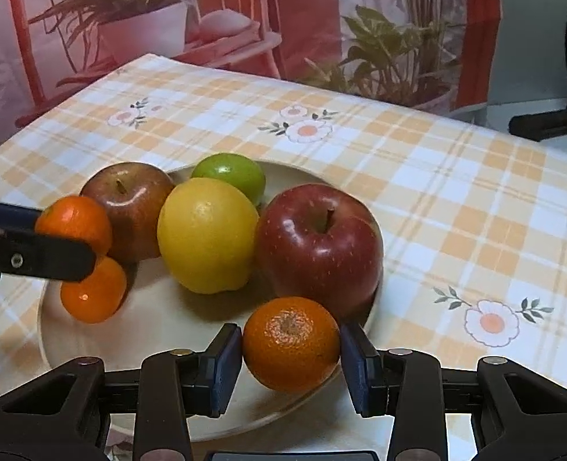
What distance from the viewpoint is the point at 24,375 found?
219 mm

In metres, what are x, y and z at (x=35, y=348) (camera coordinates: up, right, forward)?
(-0.074, -0.156, 0.234)

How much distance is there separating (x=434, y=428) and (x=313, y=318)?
7.9 centimetres

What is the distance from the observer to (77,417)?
0.212ft

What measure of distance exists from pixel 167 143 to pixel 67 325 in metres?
0.208

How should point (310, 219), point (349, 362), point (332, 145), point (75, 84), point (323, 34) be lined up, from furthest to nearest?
point (323, 34) > point (75, 84) > point (332, 145) > point (310, 219) > point (349, 362)

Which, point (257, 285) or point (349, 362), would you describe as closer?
point (349, 362)

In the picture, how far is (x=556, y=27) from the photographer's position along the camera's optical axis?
42.38 inches

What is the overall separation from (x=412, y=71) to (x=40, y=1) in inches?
26.87

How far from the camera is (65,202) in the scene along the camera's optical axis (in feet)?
0.598

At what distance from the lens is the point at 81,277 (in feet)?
0.543

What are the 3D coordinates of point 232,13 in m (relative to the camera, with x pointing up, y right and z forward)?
(0.346, -0.082, 0.629)

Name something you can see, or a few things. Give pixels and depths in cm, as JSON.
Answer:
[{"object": "tablecloth", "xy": [544, 261], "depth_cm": 23.0}, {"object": "beige plate", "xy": [166, 314], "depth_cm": 23.8}]

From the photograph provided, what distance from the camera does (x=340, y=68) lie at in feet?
2.499

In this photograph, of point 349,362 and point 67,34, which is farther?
point 67,34

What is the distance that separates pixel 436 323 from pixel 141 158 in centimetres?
28.4

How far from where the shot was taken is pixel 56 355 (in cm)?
20.5

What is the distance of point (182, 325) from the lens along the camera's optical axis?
23.1 centimetres
